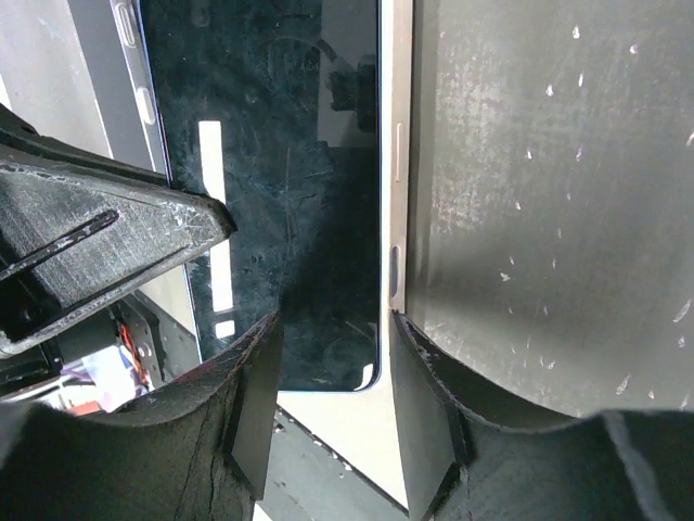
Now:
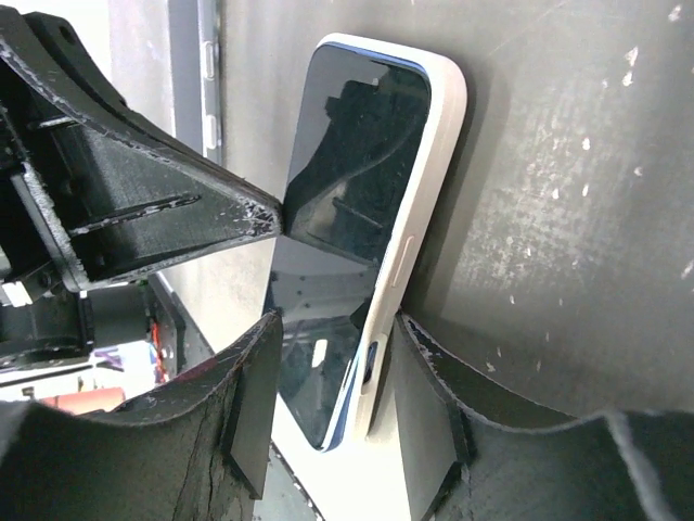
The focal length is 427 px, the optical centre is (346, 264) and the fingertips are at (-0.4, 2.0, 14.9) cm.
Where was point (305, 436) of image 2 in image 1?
[330, 391]
